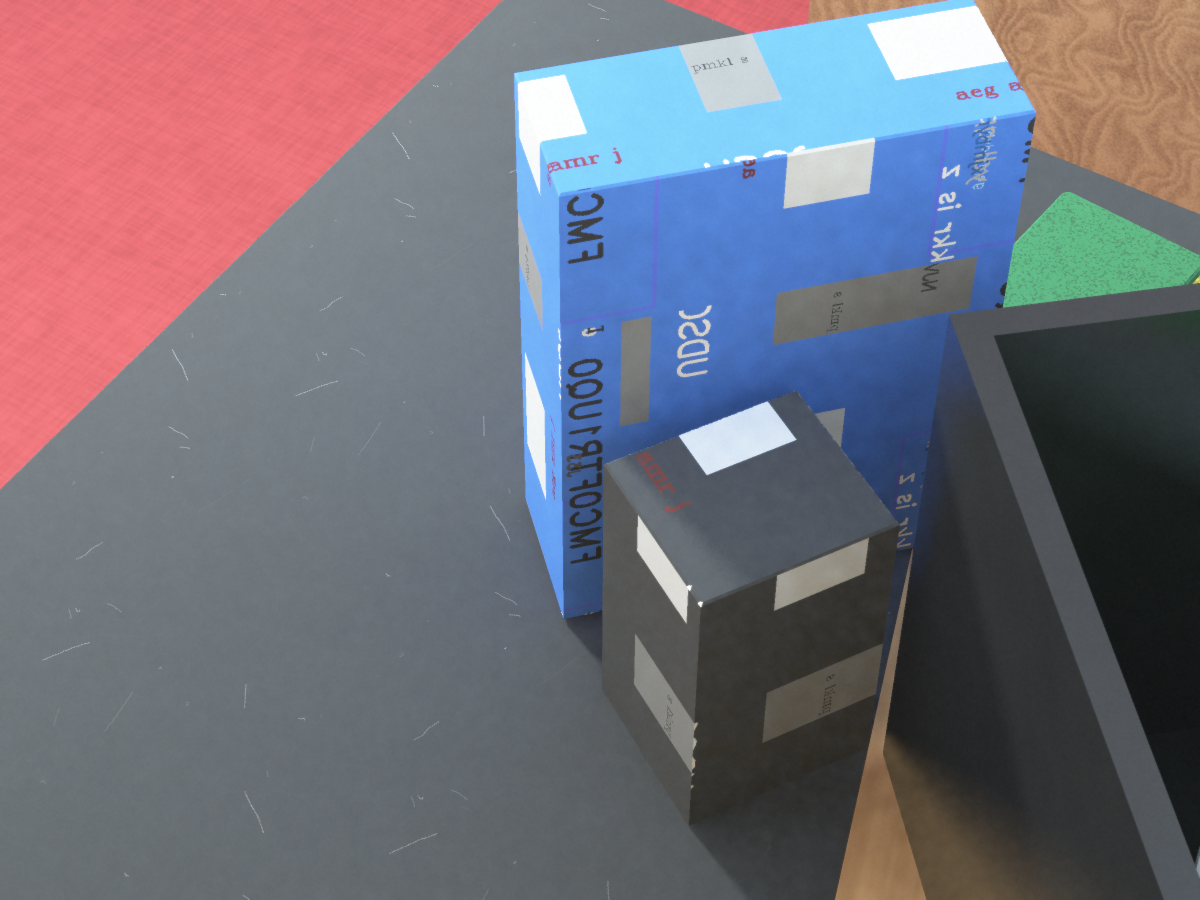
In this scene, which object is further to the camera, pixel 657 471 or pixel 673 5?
pixel 673 5

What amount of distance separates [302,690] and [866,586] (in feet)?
0.712

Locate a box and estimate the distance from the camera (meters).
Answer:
(756, 247), 0.823 meters

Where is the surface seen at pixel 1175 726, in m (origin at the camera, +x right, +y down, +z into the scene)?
(0.202, 0.097, 0.906)

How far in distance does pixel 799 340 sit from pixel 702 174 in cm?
9.1

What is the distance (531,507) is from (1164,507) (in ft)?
0.846

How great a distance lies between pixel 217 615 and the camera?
94.5cm

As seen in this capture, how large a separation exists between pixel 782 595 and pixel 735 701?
50 millimetres

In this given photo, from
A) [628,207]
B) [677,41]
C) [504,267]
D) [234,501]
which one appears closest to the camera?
[628,207]

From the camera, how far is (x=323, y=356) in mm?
1031

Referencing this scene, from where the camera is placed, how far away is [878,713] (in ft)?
3.006

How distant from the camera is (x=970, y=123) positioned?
2.647 ft

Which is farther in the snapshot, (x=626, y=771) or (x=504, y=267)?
(x=504, y=267)

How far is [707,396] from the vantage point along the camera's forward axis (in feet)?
2.857

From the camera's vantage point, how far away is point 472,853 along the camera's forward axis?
878 millimetres

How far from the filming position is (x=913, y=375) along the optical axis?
35.06 inches

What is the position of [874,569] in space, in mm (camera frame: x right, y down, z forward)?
(88, 38, 826)

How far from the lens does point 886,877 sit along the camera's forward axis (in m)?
0.872
